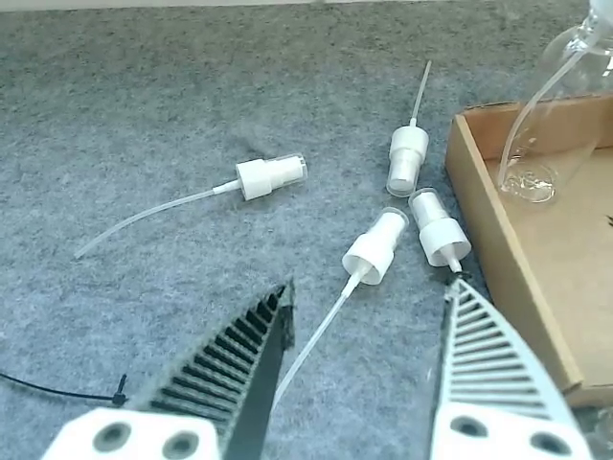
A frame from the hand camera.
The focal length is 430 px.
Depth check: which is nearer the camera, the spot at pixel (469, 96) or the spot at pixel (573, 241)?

Going with the spot at pixel (573, 241).

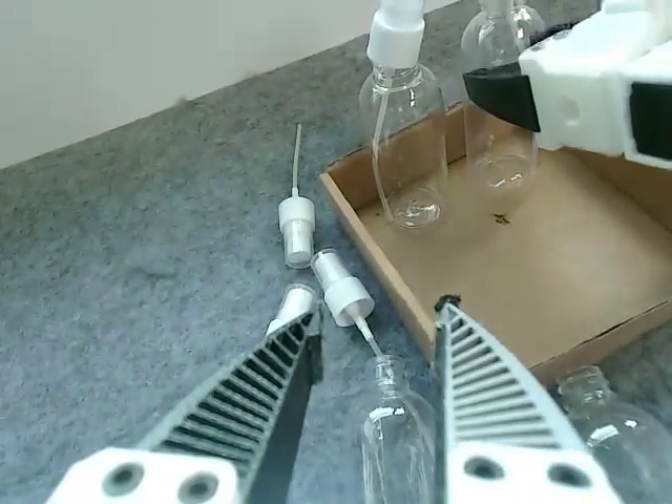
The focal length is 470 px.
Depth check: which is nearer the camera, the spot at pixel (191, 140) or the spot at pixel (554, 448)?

Going with the spot at pixel (554, 448).

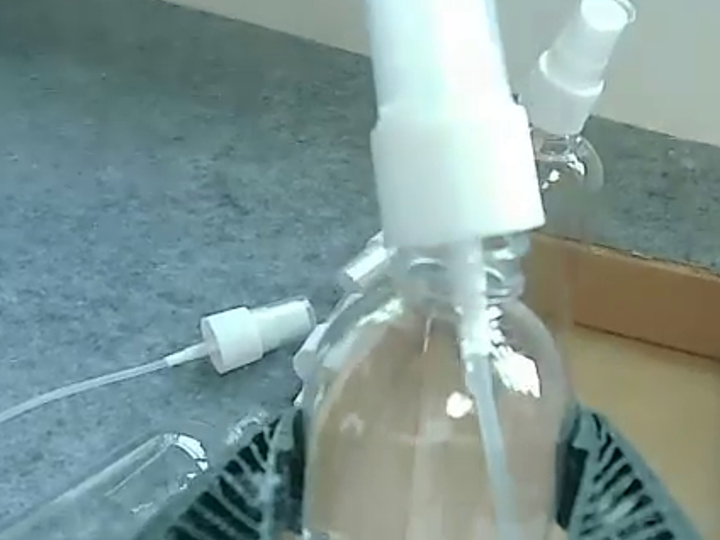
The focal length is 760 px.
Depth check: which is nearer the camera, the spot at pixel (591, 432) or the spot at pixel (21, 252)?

Going with the spot at pixel (591, 432).

